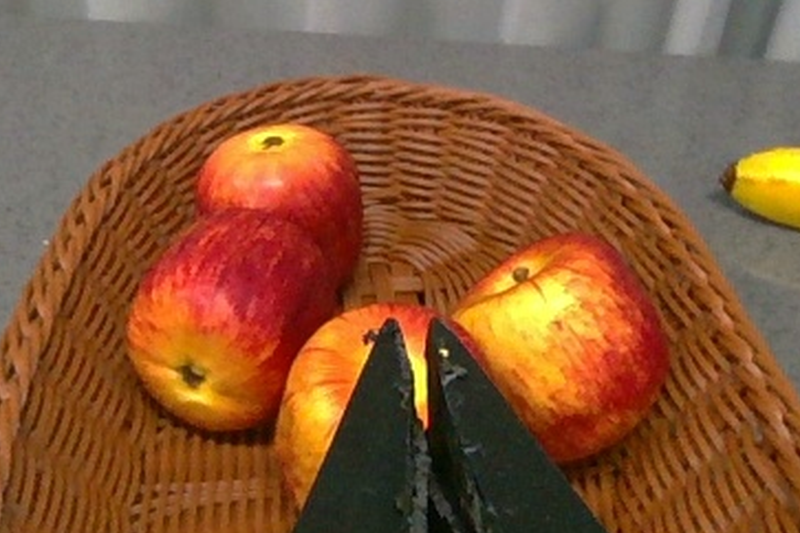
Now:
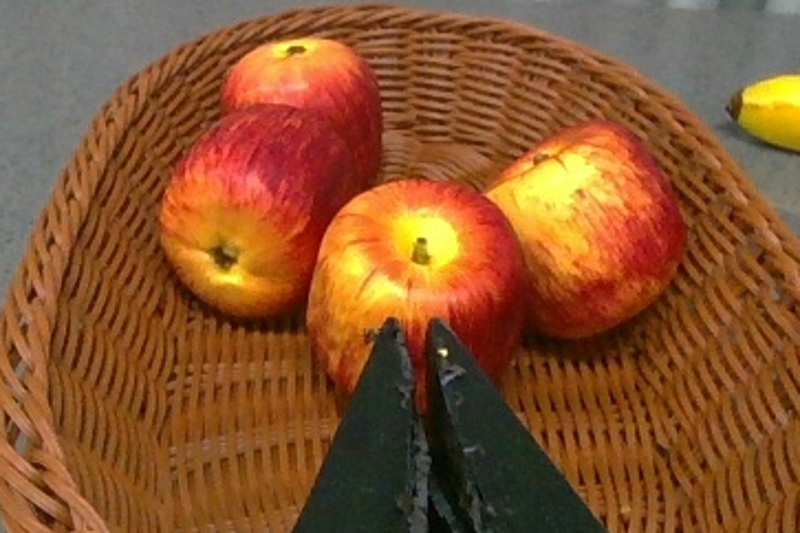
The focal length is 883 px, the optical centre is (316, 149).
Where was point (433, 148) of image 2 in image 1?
[416, 226]
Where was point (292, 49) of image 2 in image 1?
[269, 140]
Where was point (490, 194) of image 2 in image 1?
[465, 317]
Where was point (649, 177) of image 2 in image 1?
[630, 304]
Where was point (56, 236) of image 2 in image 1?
[16, 365]
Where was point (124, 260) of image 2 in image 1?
[90, 375]
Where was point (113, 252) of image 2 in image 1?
[79, 368]
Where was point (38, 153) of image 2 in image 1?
[15, 224]
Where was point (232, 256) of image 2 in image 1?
[200, 375]
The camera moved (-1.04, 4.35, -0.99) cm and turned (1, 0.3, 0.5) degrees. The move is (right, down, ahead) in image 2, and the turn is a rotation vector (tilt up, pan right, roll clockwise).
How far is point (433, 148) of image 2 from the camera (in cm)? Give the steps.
In image 1: (416, 226)
Lens distortion: small
Corrected for the turn = (416, 226) rotated by (-1, -0.3, -0.5) degrees = (412, 241)
Parallax in y = 241 - 148 = 93 px
Pixels from centre = 241 - 149 = 92 px
Depth = (focal length · move down - pixels from centre · move ahead) / parallax = (883 · 4.35 - 92 · (-0.99)) / 93 = (3841.05 - (-91.08)) / 93 = 3932.13 / 93 = 42.3 cm
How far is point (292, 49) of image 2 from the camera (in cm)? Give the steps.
In image 1: (269, 140)
Lens distortion: small
Corrected for the turn = (269, 140) rotated by (-1, -0.3, -0.5) degrees = (264, 156)
Parallax in y = 156 - 49 = 107 px
Pixels from centre = 156 - 149 = 7 px
Depth = (focal length · move down - pixels from centre · move ahead) / parallax = (883 · 4.35 - 7 · (-0.99)) / 107 = (3841.05 - (-6.93)) / 107 = 3847.98 / 107 = 36.0 cm
